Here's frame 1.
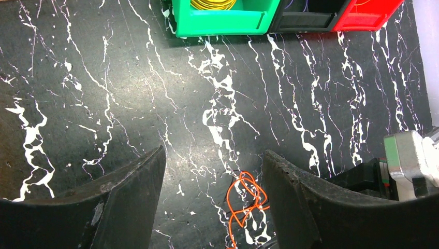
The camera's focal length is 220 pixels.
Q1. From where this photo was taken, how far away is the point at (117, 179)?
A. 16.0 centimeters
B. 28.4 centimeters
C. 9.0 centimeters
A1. C

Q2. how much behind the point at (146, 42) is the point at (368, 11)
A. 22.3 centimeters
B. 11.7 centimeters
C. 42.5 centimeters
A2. B

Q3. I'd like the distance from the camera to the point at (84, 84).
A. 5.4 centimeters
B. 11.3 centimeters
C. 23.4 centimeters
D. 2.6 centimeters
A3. C

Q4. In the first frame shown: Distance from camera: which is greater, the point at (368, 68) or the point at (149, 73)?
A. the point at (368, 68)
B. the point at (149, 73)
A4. A

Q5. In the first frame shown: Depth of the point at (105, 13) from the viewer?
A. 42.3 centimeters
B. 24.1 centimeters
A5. B

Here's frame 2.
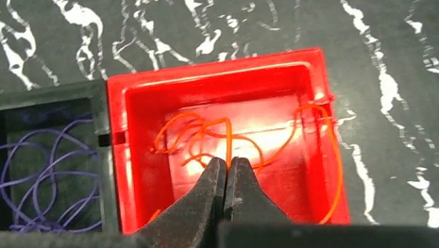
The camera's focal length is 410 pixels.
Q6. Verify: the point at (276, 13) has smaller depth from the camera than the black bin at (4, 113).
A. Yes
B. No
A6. B

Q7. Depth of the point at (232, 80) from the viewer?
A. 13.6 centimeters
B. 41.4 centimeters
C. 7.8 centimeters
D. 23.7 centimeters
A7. D

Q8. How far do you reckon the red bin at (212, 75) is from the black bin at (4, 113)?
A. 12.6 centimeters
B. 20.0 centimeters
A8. A

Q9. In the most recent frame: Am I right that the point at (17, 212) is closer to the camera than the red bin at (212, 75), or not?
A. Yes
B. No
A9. B

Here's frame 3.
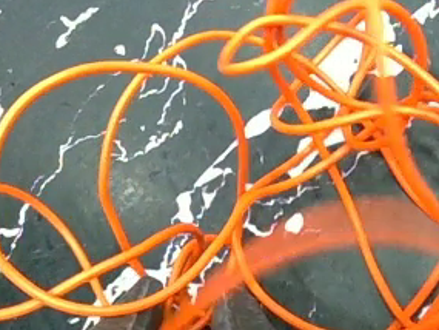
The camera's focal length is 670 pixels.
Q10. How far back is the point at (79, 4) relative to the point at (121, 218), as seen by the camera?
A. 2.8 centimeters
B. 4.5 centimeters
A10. A

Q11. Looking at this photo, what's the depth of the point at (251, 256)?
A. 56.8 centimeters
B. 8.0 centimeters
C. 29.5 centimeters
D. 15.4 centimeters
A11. D

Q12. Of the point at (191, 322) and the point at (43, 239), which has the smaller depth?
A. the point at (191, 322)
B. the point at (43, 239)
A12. A

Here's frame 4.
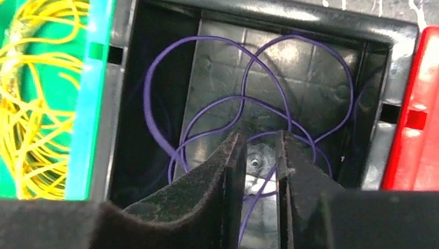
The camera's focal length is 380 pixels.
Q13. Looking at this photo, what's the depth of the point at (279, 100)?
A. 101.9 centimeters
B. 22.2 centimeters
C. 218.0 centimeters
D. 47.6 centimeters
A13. B

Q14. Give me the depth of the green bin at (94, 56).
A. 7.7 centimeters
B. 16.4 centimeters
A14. B

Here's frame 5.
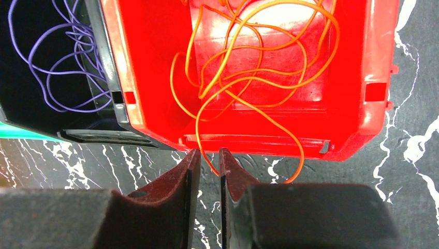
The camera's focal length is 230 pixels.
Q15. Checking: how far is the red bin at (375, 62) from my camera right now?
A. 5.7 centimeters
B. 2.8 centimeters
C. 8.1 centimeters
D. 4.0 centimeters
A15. C

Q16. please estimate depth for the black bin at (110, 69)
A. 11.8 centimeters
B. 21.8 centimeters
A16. A

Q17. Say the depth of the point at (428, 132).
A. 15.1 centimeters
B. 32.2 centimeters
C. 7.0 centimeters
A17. A

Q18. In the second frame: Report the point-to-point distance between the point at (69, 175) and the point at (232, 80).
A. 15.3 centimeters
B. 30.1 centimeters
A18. A

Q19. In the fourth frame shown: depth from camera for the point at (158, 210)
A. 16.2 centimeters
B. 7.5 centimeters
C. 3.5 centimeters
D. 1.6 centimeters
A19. B

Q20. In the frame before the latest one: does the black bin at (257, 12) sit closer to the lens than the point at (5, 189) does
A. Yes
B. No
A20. A

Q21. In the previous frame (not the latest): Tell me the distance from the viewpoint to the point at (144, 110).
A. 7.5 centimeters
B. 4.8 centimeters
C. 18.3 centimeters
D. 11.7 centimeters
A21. C

